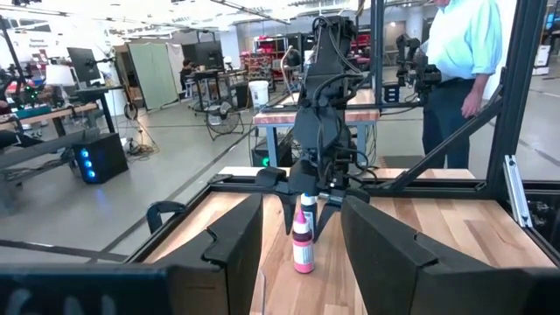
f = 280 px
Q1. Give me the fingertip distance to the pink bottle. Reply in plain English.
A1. roughly 38.9 cm

